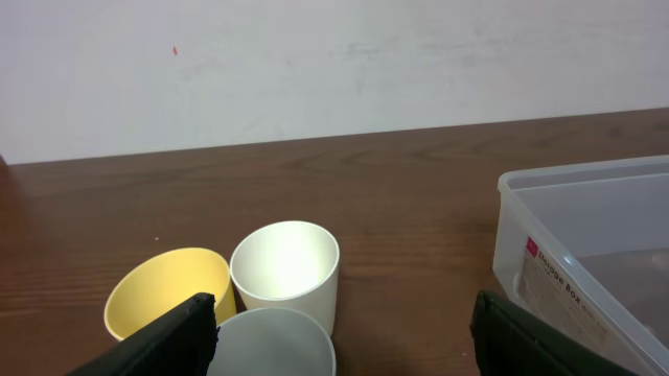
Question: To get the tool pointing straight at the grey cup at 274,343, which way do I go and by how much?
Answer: 0.039 metres left and 0.110 metres down, then it's aligned.

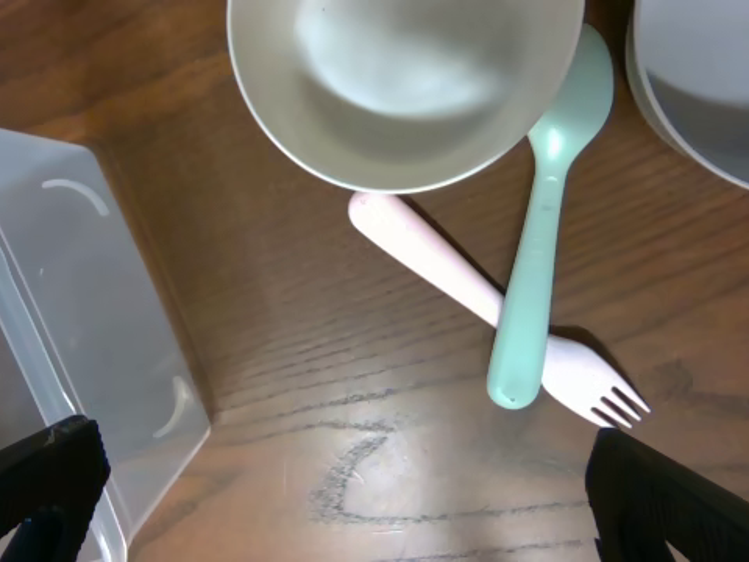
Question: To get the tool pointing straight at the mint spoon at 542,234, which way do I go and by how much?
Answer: 0.084 metres right and 0.000 metres up, then it's aligned.

